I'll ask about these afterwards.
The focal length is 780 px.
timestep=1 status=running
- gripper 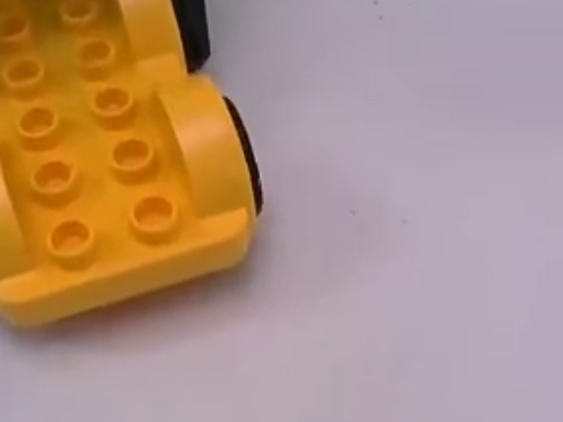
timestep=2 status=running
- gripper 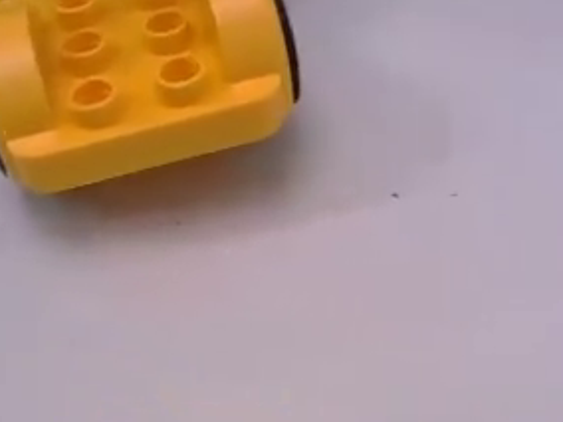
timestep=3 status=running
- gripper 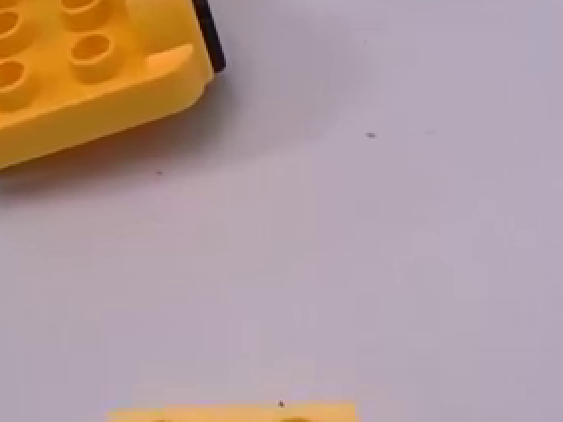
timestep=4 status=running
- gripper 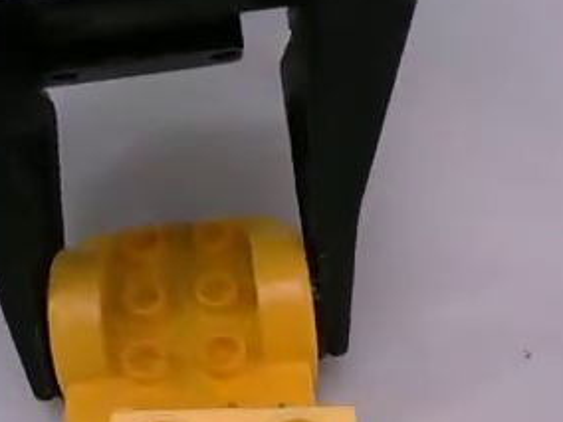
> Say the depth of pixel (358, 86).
around 15 centimetres
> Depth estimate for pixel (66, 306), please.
around 16 centimetres
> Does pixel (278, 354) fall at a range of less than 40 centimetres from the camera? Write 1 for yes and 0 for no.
1
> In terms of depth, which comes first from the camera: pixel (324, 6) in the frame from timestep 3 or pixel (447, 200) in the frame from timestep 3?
pixel (447, 200) in the frame from timestep 3
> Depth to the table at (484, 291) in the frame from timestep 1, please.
around 17 centimetres
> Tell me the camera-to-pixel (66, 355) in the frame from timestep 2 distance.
around 14 centimetres
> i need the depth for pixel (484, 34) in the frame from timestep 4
around 28 centimetres
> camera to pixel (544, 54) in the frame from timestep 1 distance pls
around 22 centimetres
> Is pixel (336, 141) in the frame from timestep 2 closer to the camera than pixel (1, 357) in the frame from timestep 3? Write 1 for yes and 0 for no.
0
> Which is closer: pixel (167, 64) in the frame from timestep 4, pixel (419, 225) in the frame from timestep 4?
pixel (167, 64) in the frame from timestep 4
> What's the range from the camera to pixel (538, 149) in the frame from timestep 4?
around 24 centimetres
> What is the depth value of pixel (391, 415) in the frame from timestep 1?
around 15 centimetres
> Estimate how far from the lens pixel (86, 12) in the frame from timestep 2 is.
around 16 centimetres
